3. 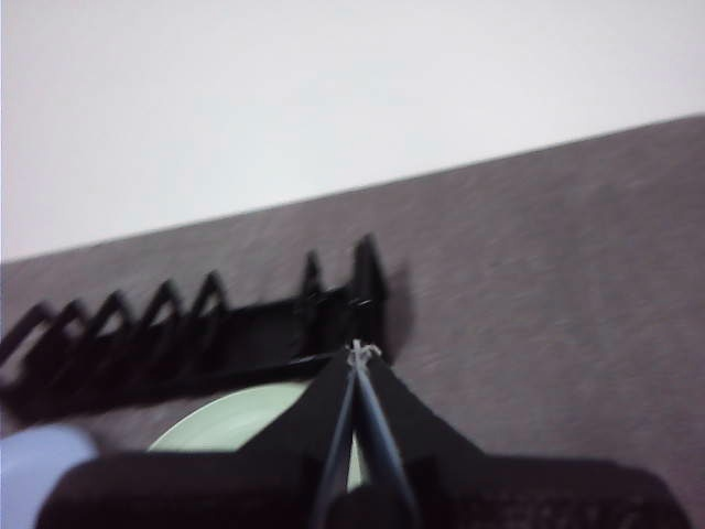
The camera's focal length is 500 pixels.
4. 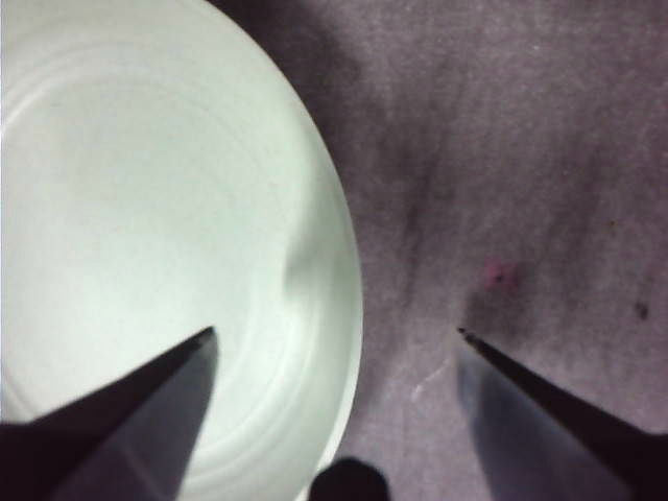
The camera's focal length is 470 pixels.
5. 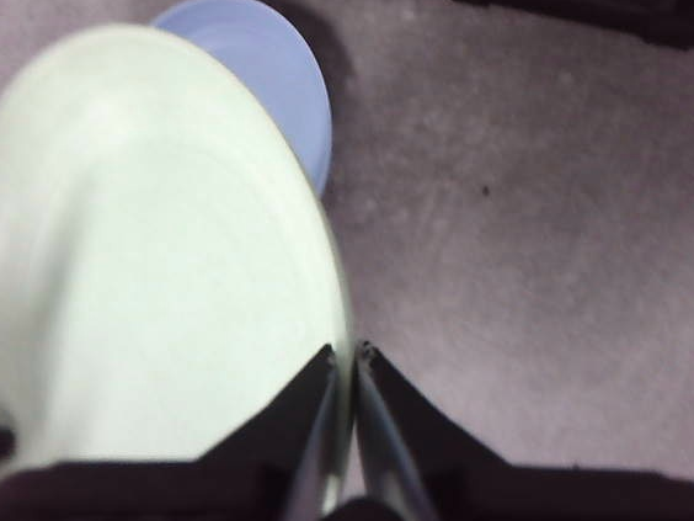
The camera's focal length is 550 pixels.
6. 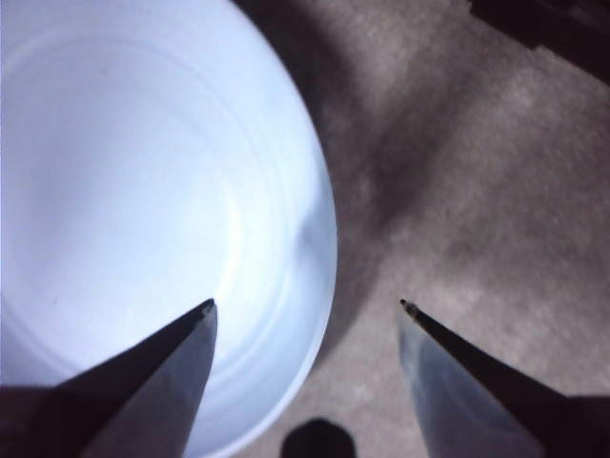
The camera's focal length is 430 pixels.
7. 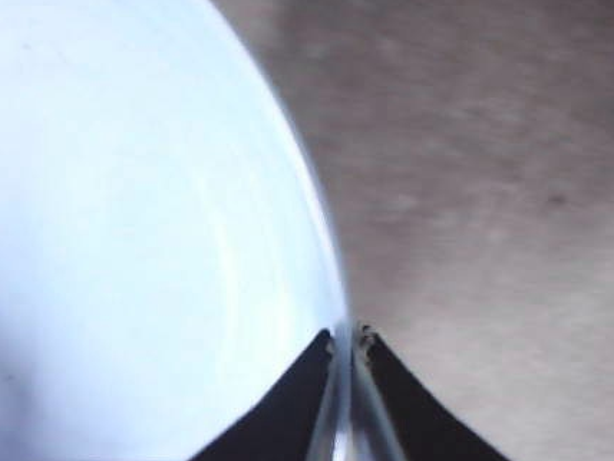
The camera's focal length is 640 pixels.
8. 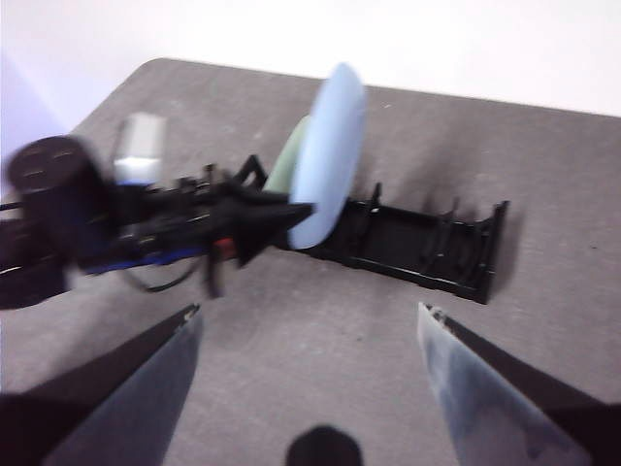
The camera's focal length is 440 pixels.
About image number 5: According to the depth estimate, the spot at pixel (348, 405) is twelve centimetres from the camera.
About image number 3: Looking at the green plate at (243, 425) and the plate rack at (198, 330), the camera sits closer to the green plate.
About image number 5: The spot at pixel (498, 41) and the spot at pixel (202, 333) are twenty-six centimetres apart.
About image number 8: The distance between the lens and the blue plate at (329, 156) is forty-two centimetres.
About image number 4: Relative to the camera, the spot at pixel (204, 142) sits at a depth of sixteen centimetres.
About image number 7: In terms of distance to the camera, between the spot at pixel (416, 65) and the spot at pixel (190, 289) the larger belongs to the spot at pixel (416, 65).
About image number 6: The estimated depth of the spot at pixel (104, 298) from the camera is nineteen centimetres.
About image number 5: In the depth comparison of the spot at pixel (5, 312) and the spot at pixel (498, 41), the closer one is the spot at pixel (5, 312).
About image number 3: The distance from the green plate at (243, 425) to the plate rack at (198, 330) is fifteen centimetres.
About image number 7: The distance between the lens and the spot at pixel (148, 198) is nineteen centimetres.
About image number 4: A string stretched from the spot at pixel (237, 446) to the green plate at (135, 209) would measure nine centimetres.
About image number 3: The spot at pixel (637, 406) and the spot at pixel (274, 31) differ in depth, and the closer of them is the spot at pixel (637, 406).
